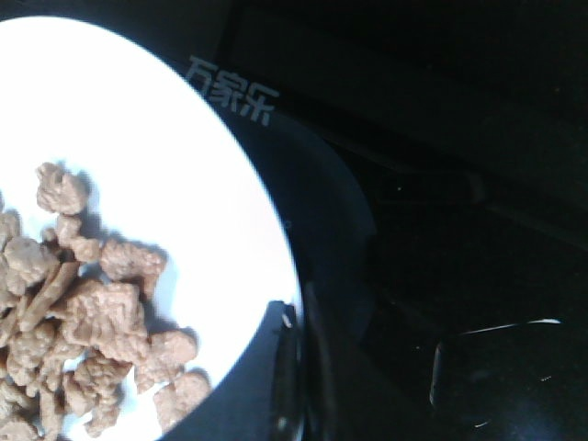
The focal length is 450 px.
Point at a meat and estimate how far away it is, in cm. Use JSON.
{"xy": [127, 262], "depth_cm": 14.2}
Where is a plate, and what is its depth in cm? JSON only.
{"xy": [93, 105], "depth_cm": 14.0}
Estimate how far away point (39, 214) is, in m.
0.155
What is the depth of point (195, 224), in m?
0.133
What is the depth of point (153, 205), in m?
0.140
